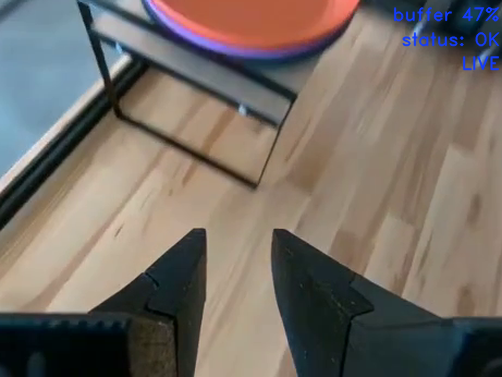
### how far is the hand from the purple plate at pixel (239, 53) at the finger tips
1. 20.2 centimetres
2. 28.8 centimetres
1. 20.2 centimetres

